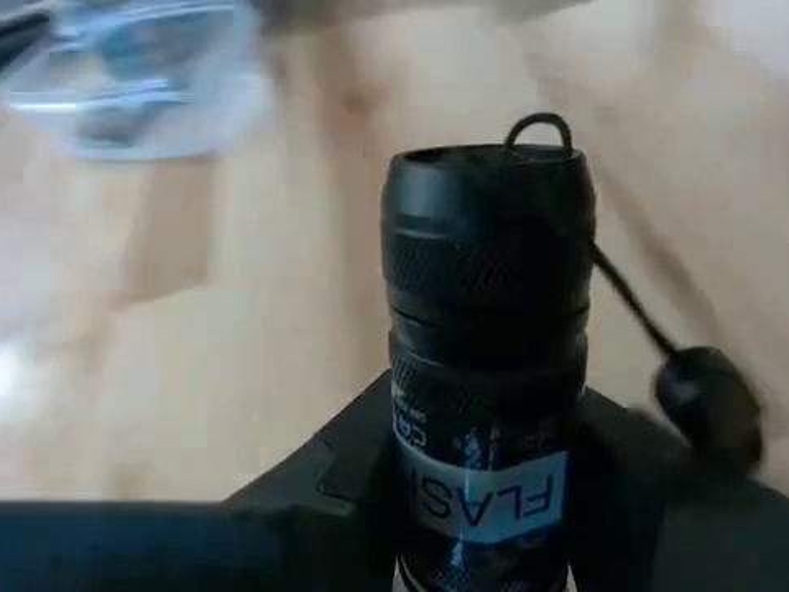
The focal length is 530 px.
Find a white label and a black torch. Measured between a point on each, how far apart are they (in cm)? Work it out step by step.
White label: pixel (485, 507), depth ≈ 7.2 cm
Black torch: pixel (489, 224), depth ≈ 6.4 cm
Gap in the image plane ≈ 3.7 cm
Depth gap = 7.2 - 6.4 = 0.8 cm
Straight-line distance = √(gap in the image plane² + depth gap²) = √(3.7² + 0.8²) = 3.8 cm
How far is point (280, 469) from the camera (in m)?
0.066
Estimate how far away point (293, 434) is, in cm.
17.4
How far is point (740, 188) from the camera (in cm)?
20.0
